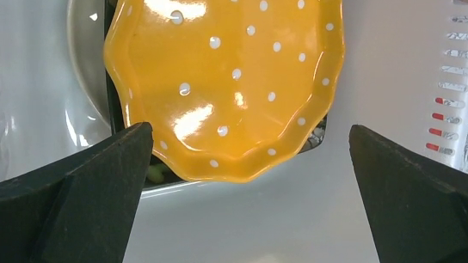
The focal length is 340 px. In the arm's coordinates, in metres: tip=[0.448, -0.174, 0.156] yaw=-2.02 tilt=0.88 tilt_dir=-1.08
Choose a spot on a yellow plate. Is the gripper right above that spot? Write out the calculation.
Yellow plate: pixel (224, 52)
Where the gripper would land: (171, 94)
Offset right in the image ~ 0.041 m
Offset up in the image ~ 0.026 m
Image right, in the arm's axes = (cos(yaw), sin(yaw)) = (cos(-2.02), sin(-2.02)) = (-0.434, -0.901)
Image up, in the arm's axes = (-sin(yaw), cos(yaw)) = (0.901, -0.434)
Move = offset right * image right + offset up * image up = 0.041 * (-0.434, -0.901) + 0.026 * (0.901, -0.434) = (0.006, -0.048) m
Goal = tip + move = (0.448, -0.174) + (0.006, -0.048) = (0.454, -0.222) m
Length of the move = sqrt(0.006**2 + (-0.048)**2) = 0.048 m
Lined up (within 0.02 m)? 0.048 >= 0.02, so no
